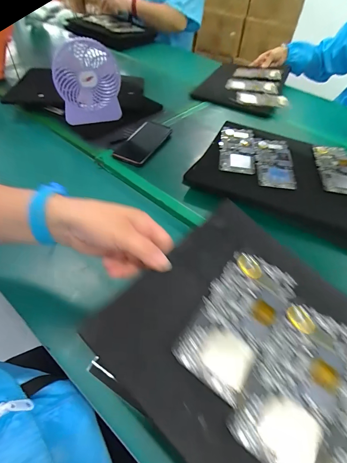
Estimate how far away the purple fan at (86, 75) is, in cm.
59.8
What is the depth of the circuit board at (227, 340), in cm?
28.1
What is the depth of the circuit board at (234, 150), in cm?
58.3
